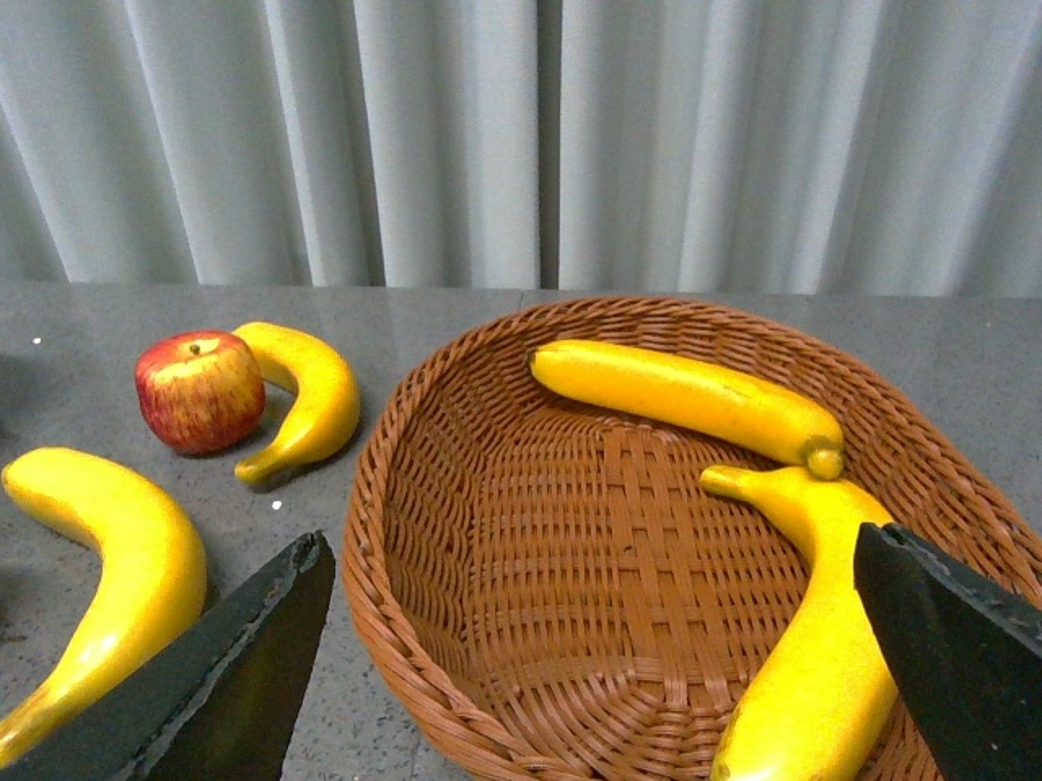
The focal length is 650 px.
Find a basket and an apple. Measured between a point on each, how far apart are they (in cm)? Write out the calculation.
Basket: pixel (570, 610), depth ≈ 27.6 cm
Apple: pixel (197, 378), depth ≈ 36.7 cm
Difference across the image ≈ 22.9 cm
Depth difference = 36.7 - 27.6 = 9.1 cm
Straight-line distance = √(difference across the image² + depth difference²) = √(22.9² + 9.1²) = 24.6 cm
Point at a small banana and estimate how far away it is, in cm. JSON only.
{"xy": [808, 719], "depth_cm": 19.2}
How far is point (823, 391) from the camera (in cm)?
35.7
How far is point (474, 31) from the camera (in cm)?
54.4
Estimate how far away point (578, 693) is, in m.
0.242
